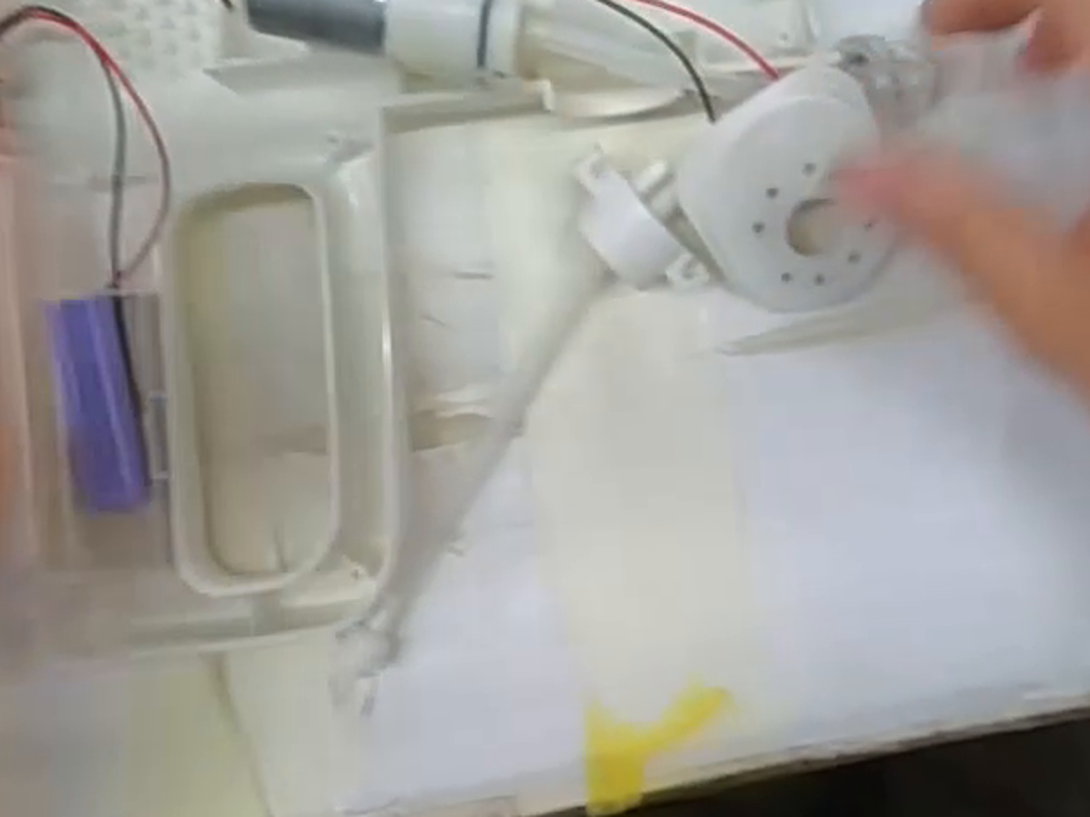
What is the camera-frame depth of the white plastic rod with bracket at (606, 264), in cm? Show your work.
Edge pixels: (625, 166), (358, 705)
Actual size parallel to the image plane: about 14.7 cm
Size in pixels = sqrt((625 - 358)^2 + (705 - 166)^2) = 602 px
Focal length: about 1100 px
Distance from the camera = focal length * actual size / size in pixels = 1100 * 14.7 / 602 = 26.9 cm
